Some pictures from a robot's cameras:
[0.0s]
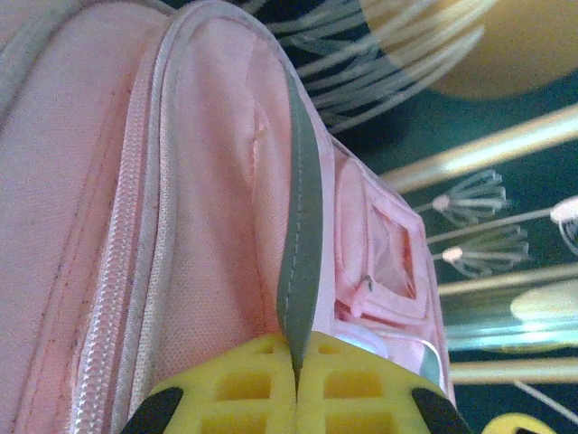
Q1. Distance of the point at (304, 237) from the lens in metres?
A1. It's about 0.095 meters away.

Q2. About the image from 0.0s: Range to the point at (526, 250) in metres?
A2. 0.541 meters.

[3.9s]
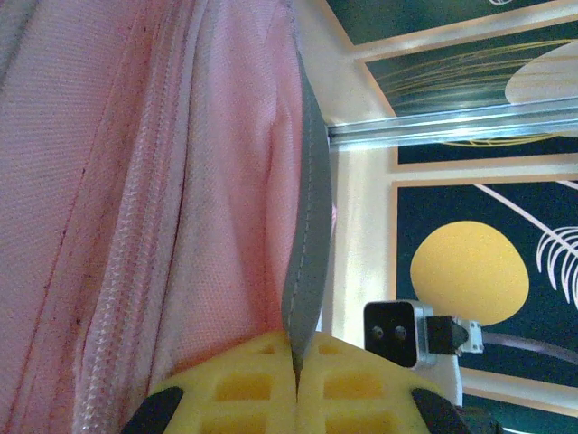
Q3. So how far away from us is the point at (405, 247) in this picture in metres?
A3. About 0.651 meters.

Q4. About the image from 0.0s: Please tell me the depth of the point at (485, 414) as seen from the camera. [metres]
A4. I'd say 0.778 meters.

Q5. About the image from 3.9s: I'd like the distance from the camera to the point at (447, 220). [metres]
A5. It's roughly 0.624 meters from the lens.

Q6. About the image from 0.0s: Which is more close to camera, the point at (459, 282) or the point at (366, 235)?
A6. Closer: the point at (366, 235)

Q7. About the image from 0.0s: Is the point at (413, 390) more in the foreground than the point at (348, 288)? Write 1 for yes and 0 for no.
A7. 1

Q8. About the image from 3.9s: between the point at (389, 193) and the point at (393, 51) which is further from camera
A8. I'd go with the point at (389, 193).

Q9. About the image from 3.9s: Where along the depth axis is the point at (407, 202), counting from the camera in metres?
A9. It's 0.655 meters away.

